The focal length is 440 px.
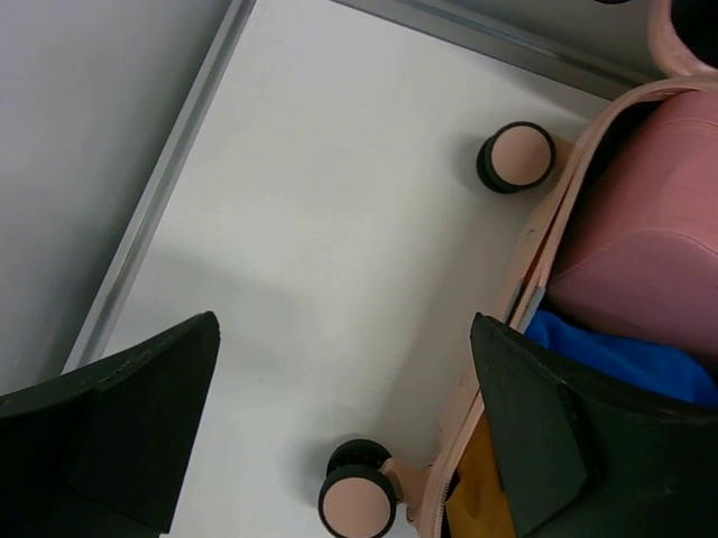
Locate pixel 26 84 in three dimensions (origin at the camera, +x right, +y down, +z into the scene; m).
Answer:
(-0.243, -0.134, 0.315)

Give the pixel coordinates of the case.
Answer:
(662, 224)

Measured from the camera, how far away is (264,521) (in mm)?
338

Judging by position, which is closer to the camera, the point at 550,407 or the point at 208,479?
the point at 550,407

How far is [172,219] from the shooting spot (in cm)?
37.4

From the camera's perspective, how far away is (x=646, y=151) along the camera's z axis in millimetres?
291

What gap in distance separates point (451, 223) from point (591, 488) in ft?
1.082

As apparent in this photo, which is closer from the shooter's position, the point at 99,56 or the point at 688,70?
the point at 688,70

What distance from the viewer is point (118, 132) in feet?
1.392

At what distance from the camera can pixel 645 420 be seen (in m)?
0.059

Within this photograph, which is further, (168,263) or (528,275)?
(168,263)

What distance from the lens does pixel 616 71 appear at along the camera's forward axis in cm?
43.6

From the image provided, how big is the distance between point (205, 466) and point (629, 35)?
1.752 ft

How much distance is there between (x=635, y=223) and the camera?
0.251 m

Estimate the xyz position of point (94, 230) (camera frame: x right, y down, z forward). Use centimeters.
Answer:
(-26.5, -3.8, 43.1)

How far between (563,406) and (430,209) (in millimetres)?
320

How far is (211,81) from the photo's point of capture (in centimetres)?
41.3

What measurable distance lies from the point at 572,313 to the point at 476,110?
0.205 meters
